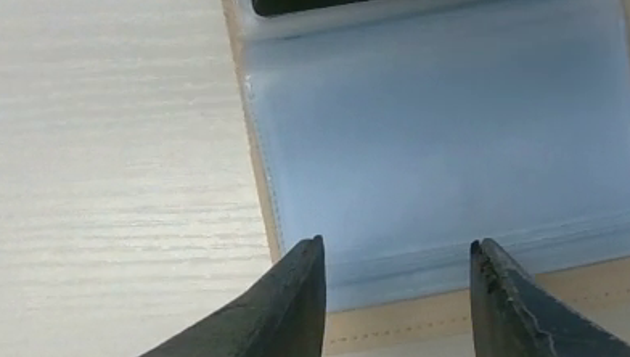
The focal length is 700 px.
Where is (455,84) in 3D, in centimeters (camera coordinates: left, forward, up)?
(-3.7, 17.8, 2.4)

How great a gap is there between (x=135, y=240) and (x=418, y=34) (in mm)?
94

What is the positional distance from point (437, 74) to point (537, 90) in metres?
0.026

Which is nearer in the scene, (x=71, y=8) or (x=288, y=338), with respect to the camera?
(x=288, y=338)

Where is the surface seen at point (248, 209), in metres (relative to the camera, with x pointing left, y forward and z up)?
(0.017, 0.192, -0.008)

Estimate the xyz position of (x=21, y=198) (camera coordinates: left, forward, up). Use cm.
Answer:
(7.8, 19.8, -0.5)

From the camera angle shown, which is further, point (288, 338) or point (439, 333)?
point (439, 333)

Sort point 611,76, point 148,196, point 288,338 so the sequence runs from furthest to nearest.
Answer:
1. point 148,196
2. point 611,76
3. point 288,338

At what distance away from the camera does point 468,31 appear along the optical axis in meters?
0.176

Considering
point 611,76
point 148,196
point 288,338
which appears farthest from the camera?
point 148,196

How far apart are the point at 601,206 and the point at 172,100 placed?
0.385 feet

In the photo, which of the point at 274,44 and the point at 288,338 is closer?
the point at 288,338

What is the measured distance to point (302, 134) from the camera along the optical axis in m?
0.181

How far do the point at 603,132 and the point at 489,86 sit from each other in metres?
0.033

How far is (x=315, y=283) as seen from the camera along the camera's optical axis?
5.02 inches

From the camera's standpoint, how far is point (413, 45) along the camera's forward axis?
177 mm

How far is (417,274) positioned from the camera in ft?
0.602

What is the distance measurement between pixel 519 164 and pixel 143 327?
0.366ft

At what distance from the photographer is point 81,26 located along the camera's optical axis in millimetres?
191

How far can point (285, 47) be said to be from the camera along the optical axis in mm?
179

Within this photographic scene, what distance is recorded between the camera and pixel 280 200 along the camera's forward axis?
0.184 metres

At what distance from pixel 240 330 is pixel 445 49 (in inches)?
4.22

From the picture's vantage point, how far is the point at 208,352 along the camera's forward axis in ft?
0.286
